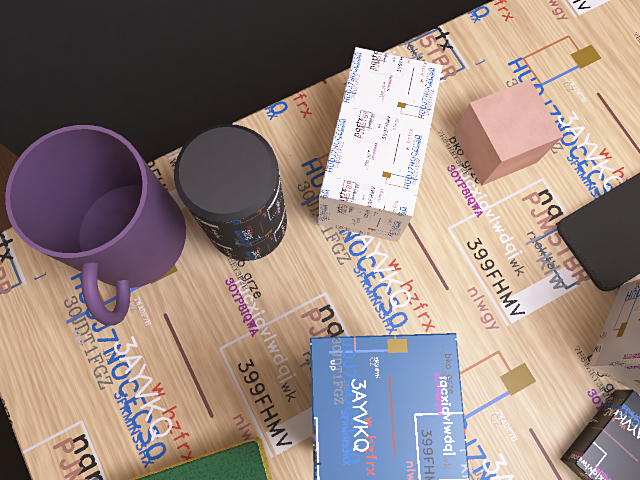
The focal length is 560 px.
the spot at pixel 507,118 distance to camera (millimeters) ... 434
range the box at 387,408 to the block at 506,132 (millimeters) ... 266
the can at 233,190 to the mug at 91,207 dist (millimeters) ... 182
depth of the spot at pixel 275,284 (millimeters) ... 455
